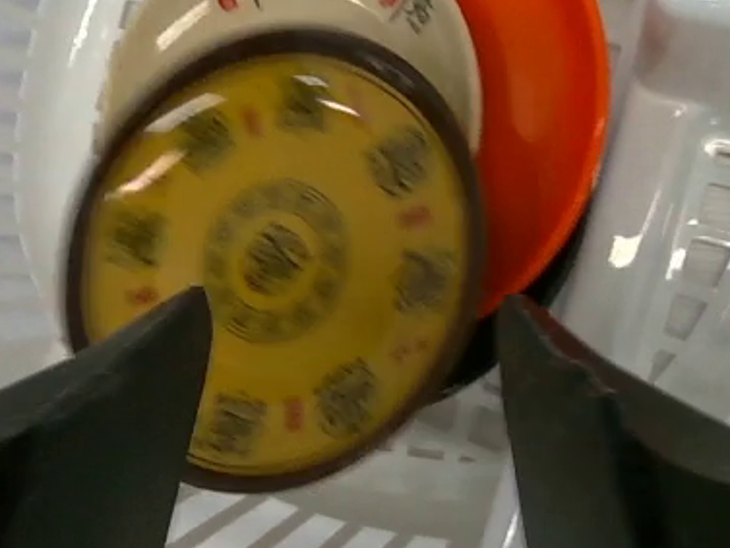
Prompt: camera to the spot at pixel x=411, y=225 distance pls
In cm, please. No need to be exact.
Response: About 22 centimetres from the camera.

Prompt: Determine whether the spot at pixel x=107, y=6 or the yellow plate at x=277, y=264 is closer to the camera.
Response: The yellow plate at x=277, y=264 is closer to the camera.

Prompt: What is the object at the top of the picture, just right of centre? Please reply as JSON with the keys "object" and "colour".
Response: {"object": "plate or shallow bowl", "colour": "orange"}

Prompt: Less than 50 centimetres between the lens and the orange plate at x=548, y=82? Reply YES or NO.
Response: YES

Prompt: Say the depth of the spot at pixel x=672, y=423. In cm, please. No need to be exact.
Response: 9 centimetres or so.

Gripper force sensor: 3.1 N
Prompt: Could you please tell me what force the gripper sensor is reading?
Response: 3.1 N

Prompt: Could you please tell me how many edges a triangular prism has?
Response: Nine edges

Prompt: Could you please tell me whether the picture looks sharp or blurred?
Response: The picture is noticeably blurred, as if there was motion when it was taken.

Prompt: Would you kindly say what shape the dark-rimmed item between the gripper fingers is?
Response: Round

